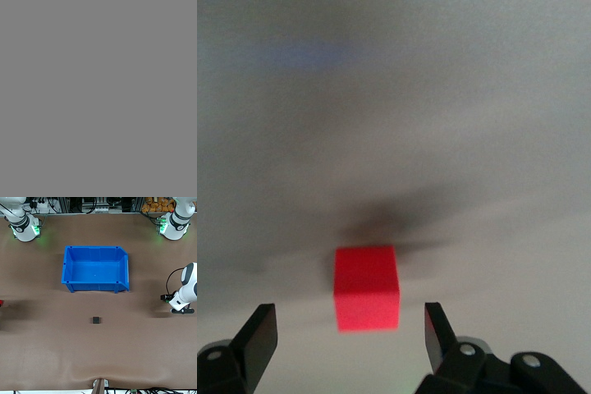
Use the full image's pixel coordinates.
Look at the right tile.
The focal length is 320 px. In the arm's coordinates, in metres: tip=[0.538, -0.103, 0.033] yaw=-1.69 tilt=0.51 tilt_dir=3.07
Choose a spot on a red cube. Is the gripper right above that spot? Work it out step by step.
Red cube: pixel (366, 287)
Going straight down, the gripper lands at: (350, 310)
Offset right in the picture ≈ 0.009 m
Offset up in the picture ≈ 0.010 m
Picture right, in the arm's axes = (cos(yaw), sin(yaw)) = (cos(-1.69), sin(-1.69)) = (-0.119, -0.993)
Picture up, in the arm's axes = (-sin(yaw), cos(yaw)) = (0.993, -0.119)
Move = offset right × picture right + offset up × picture up = 0.009 × (-0.119, -0.993) + 0.010 × (0.993, -0.119) = (0.009, -0.010) m
New position = tip + move = (0.538, -0.103) + (0.009, -0.010) = (0.547, -0.113) m
Length of the move = √(0.009² + (-0.010)²) = 0.013 m
Lined up (within 0.02 m)? 0.013 < 0.02, so yes
